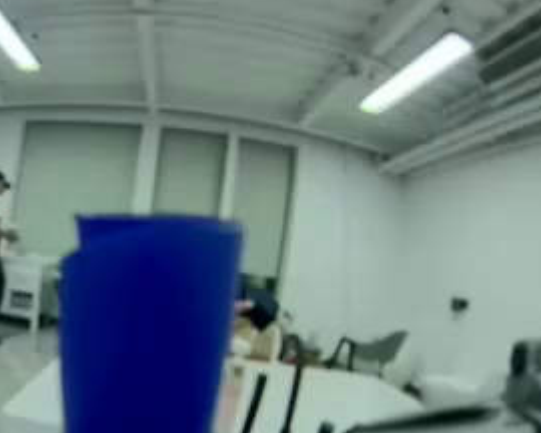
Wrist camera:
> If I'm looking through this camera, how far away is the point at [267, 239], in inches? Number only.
149.1
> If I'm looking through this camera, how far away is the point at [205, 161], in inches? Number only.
144.1
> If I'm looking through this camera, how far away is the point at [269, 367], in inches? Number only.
53.2
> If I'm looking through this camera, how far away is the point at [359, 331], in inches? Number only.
155.0
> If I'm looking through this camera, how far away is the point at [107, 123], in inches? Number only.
130.9
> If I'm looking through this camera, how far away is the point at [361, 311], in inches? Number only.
156.6
